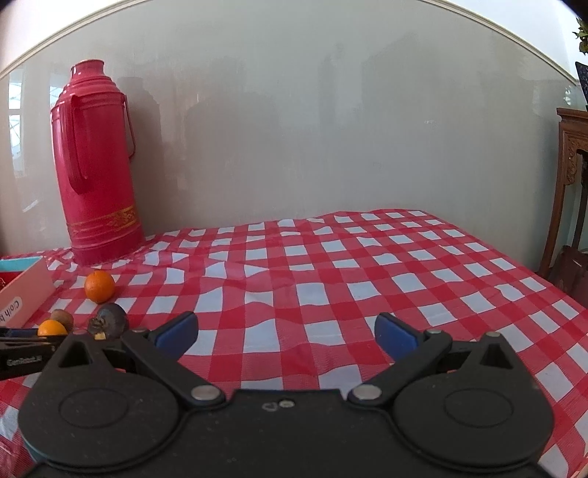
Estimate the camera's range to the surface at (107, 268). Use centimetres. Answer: 35.5 cm
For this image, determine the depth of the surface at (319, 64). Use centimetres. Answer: 43.7 cm
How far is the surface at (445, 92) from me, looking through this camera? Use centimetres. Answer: 46.8 cm
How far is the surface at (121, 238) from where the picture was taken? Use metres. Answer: 0.396 m
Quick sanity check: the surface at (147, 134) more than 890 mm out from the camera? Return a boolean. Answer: false
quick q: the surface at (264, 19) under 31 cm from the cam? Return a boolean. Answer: false
